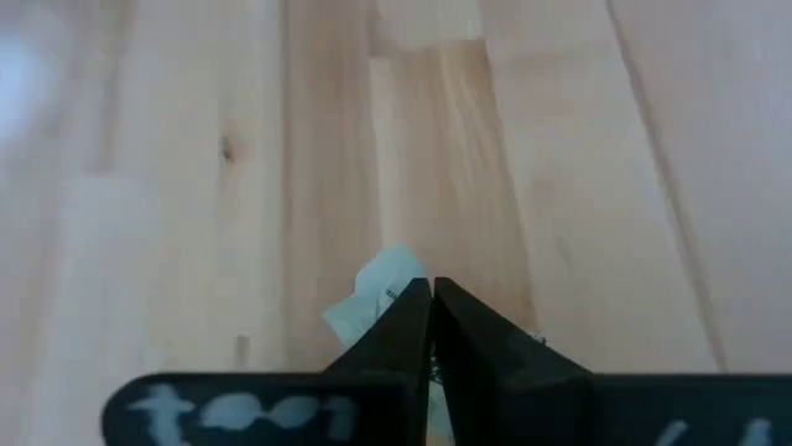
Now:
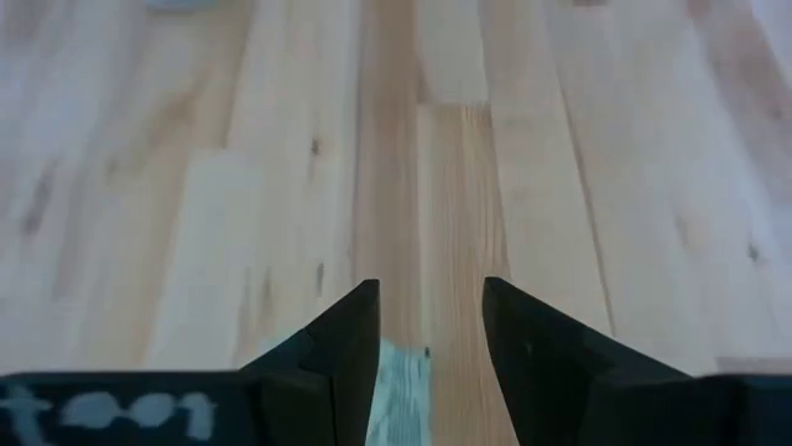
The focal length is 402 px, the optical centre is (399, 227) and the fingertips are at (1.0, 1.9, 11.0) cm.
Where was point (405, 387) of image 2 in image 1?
out of view
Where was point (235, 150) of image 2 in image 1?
[120, 172]
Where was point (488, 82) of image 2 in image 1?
[479, 8]
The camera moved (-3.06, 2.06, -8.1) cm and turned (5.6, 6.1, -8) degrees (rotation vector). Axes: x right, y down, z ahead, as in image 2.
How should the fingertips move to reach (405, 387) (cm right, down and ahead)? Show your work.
Match in image 1: out of view, so can't triangulate
Estimated depth: about 17.3 cm
Right of the camera = (x - centre x) * depth / focal length = (405 - 399) * 17.3 / 402 = 0.3 cm
Down from the camera = (y - centre y) * depth / focal length = (387 - 227) * 17.3 / 402 = 6.9 cm
From the fingertips = (right, down, depth) - fingertips = (0.3, 6.9, 17.3) - (1.0, 1.9, 11.0) = (-0.7, 5.0, 6.3) cm
If I closed now, would that point be between the fingertips? no
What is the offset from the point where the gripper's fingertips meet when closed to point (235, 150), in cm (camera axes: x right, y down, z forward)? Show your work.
Match in image 1: (120, 172)
Lens distortion: small
Corrected for the turn = (120, 172) rotated by (-5.6, -6.1, 8) degrees = (65, 165)
Parallax in x = 65 - 235 = -170 px
Pixels from centre = 65 - 399 = -334 px
Depth = (focal length * move right - pixels from centre * move ahead) / parallax = (402 * (-3.06) - (-334) * (-8.1)) / (-170) = (-1230.12 - 2705.4) / (-170) = -3935.52 / (-170) = 23.2 cm
Right of the camera = (x - centre x) * depth / focal length = (235 - 399) * 23.2 / 402 = -9.5 cm
Down from the camera = (y - centre y) * depth / focal length = (150 - 227) * 23.2 / 402 = -4.4 cm
From the fingertips = (right, down, depth) - fingertips = (-9.5, -4.4, 23.2) - (1.0, 1.9, 11.0) = (-10.5, -6.3, 12.2) cm
If I closed now, would that point be between the fingertips? no
